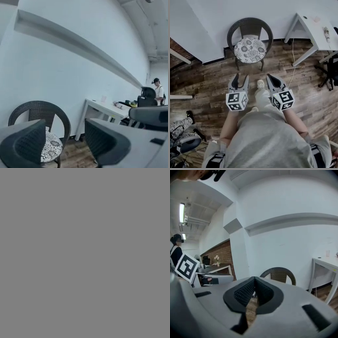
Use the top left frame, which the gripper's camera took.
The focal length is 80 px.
**What is the direct line distance between the cushion located at 51,147 and pixel 50,85?
Options: 120.8 cm | 60.2 cm | 242.6 cm**
60.2 cm

**What's the camera depth reading for the cushion located at 51,147?
Options: 123.4 cm | 78.5 cm | 49.9 cm | 31.7 cm**
49.9 cm

**Tell me how far into the scene pixel 1,77 sits, measured from the camera.
Options: 26.7 cm | 84.6 cm | 150.7 cm | 47.5 cm**
47.5 cm

**Depth-wise, which is further back, pixel 91,50 or pixel 50,85?
Options: pixel 91,50 | pixel 50,85**
pixel 91,50

**Quick sanity check: the chair located at 54,114 more than 40 cm out from the camera?
Options: Yes | No**
Yes

